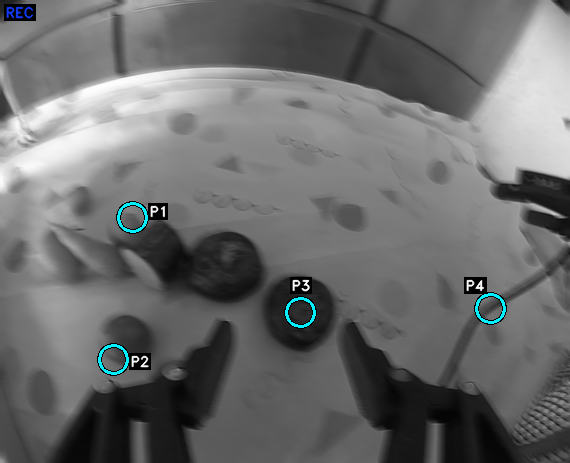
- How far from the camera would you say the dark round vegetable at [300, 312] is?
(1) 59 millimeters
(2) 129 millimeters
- (2) 129 millimeters
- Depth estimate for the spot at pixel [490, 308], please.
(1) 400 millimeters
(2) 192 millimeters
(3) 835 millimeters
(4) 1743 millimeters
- (2) 192 millimeters
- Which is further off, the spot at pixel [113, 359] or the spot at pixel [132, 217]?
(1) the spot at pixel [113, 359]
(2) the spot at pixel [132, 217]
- (2) the spot at pixel [132, 217]
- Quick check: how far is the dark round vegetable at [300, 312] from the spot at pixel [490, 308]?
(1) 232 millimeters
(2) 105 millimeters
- (1) 232 millimeters
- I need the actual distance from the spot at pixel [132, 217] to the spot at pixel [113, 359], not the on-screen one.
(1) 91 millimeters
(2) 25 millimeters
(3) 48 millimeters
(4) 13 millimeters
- (1) 91 millimeters
